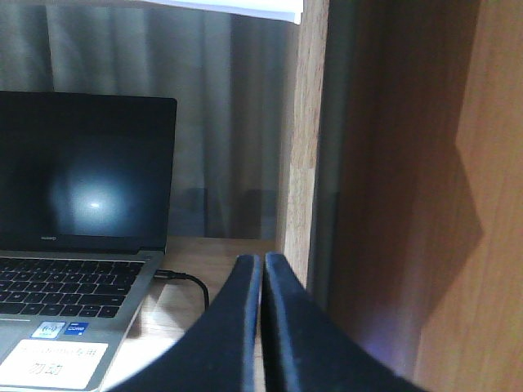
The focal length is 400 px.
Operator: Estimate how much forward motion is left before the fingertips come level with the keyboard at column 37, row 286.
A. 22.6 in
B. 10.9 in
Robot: B
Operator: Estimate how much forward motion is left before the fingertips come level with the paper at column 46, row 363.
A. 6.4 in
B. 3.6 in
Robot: A
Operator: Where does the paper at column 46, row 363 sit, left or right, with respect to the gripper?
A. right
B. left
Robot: B
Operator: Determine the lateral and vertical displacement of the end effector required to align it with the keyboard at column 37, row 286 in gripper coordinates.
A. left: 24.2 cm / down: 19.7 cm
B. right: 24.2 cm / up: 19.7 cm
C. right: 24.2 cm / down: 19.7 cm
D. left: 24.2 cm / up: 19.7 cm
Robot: A
